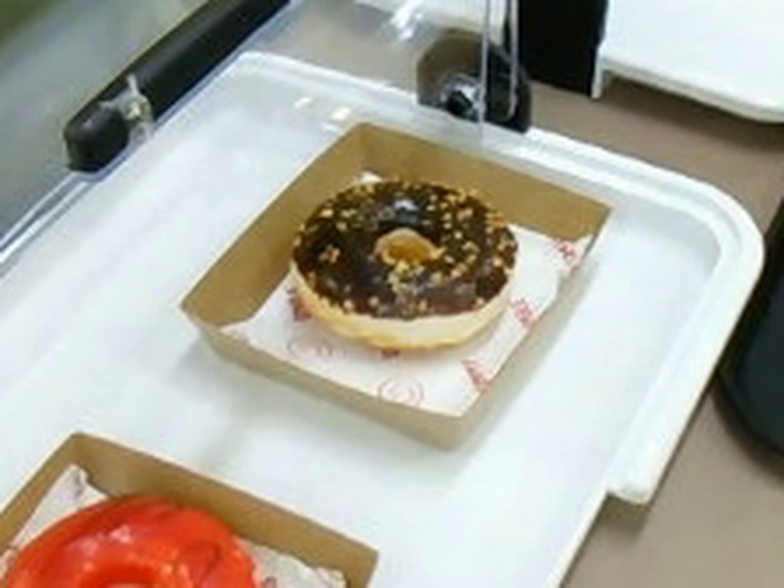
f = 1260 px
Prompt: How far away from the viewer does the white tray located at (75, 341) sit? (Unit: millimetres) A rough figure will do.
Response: 524

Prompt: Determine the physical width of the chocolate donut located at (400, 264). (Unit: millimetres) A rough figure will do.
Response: 93

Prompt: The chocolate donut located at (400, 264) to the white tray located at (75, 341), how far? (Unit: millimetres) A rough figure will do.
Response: 146

